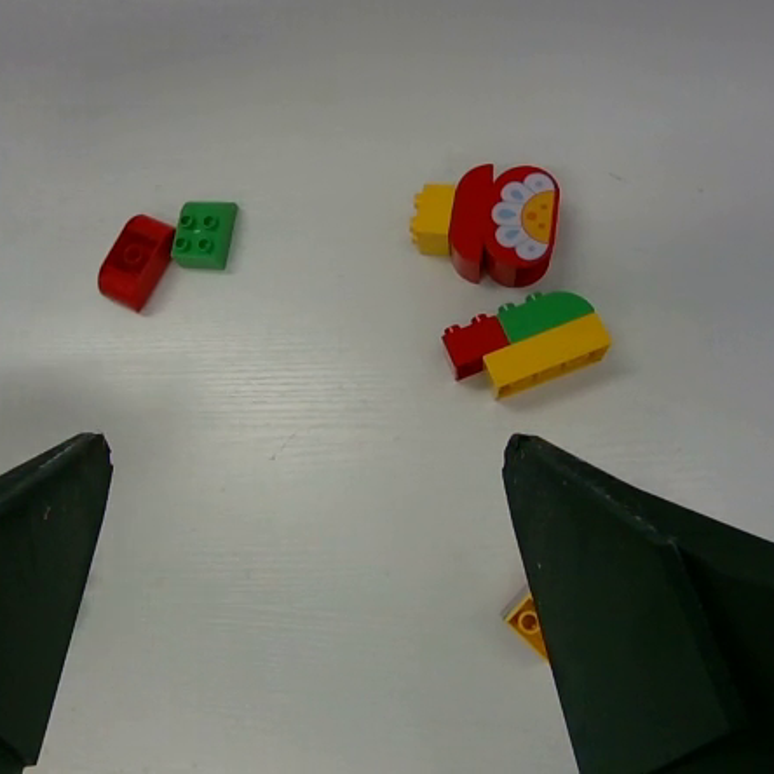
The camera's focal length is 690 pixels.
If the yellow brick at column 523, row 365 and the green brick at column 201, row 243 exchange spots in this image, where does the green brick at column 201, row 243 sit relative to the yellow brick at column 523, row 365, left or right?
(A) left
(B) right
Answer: B
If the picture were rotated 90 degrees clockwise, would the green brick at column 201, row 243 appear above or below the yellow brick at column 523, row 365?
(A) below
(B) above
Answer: B
